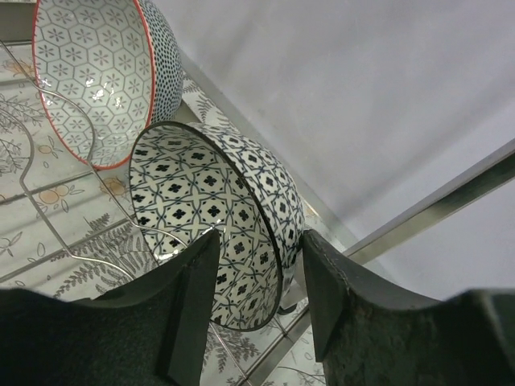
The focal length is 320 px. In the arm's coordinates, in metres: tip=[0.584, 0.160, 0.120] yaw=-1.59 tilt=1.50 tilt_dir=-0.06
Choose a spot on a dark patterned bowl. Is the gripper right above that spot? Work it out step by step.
Dark patterned bowl: pixel (201, 177)
Going straight down, the gripper lands at: (259, 235)
Error right in the picture ≈ -0.023 m
Error up in the picture ≈ 0.054 m
Picture right, in the arm's axes = (cos(yaw), sin(yaw)) = (cos(-1.59), sin(-1.59)) = (-0.019, -1.000)
Picture up, in the arm's axes = (-sin(yaw), cos(yaw)) = (1.000, -0.019)
Move = error right × picture right + error up × picture up = -0.023 × (-0.019, -1.000) + 0.054 × (1.000, -0.019) = (0.054, 0.022) m
Goal = tip + move = (0.584, 0.160) + (0.054, 0.022) = (0.638, 0.182) m
Length of the move = √(0.054² + 0.022²) = 0.058 m
Lined up (within 0.02 m)? 0.058 ≥ 0.02, so no
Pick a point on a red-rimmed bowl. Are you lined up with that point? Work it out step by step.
Red-rimmed bowl: pixel (106, 54)
Going straight down, the gripper lands at: (259, 235)
Error right in the picture ≈ -0.104 m
Error up in the picture ≈ 0.147 m
Picture right, in the arm's axes = (cos(yaw), sin(yaw)) = (cos(-1.59), sin(-1.59)) = (-0.019, -1.000)
Picture up, in the arm's axes = (-sin(yaw), cos(yaw)) = (1.000, -0.019)
Move = error right × picture right + error up × picture up = -0.104 × (-0.019, -1.000) + 0.147 × (1.000, -0.019) = (0.149, 0.101) m
Goal = tip + move = (0.584, 0.160) + (0.149, 0.101) = (0.733, 0.261) m
Length of the move = √(0.149² + 0.101²) = 0.180 m
Lined up (within 0.02 m)? 0.180 ≥ 0.02, so no
